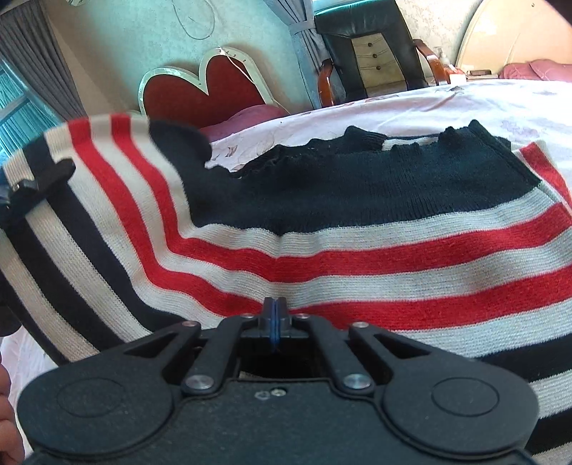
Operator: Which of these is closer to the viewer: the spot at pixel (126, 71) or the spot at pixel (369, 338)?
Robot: spot at pixel (369, 338)
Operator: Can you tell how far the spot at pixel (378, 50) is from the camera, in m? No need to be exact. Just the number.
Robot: 1.01
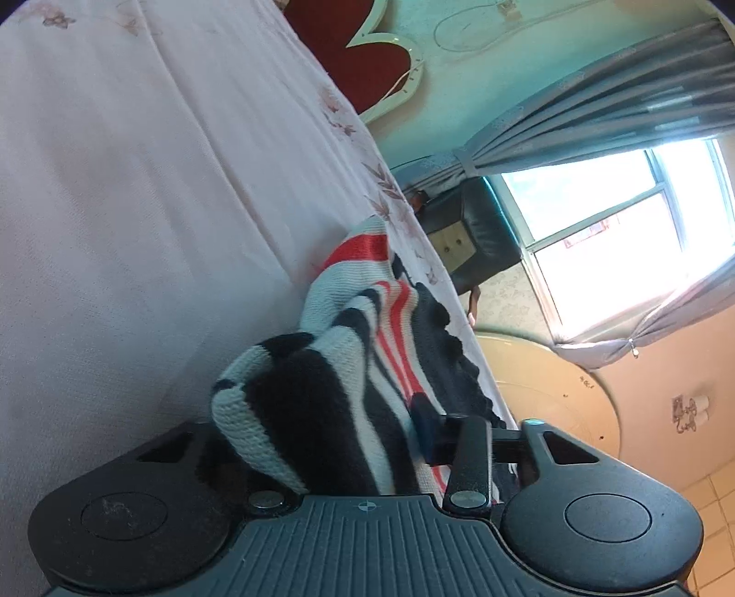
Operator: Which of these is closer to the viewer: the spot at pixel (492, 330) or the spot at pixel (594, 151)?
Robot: spot at pixel (594, 151)
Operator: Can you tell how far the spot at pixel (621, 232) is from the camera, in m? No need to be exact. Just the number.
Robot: 1.38
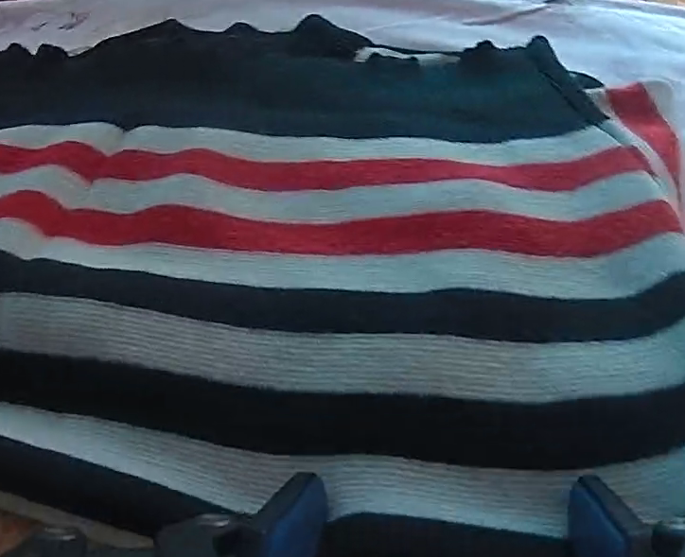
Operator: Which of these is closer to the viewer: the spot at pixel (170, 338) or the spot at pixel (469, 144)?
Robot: spot at pixel (170, 338)
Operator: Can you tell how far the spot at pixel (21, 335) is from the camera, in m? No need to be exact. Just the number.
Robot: 0.20
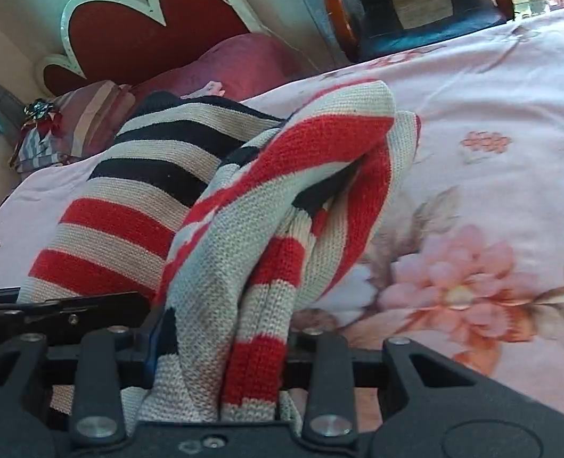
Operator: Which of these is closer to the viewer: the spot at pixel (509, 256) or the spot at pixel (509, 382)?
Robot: spot at pixel (509, 382)
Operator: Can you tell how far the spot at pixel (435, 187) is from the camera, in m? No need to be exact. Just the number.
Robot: 0.27
